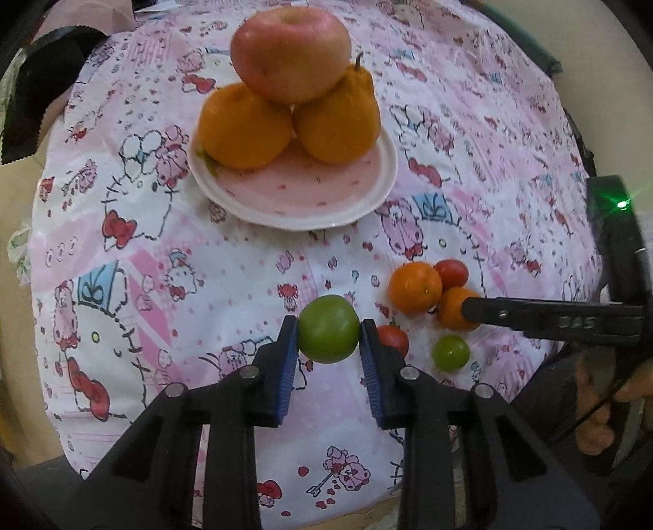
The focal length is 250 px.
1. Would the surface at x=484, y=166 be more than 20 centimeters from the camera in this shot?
yep
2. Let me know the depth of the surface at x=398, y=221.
23.3 centimeters or so.
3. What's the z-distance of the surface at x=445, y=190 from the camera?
26.2 centimeters, roughly.
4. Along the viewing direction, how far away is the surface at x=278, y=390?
About 7.3 centimeters from the camera.
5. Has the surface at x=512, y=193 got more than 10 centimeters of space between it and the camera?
yep
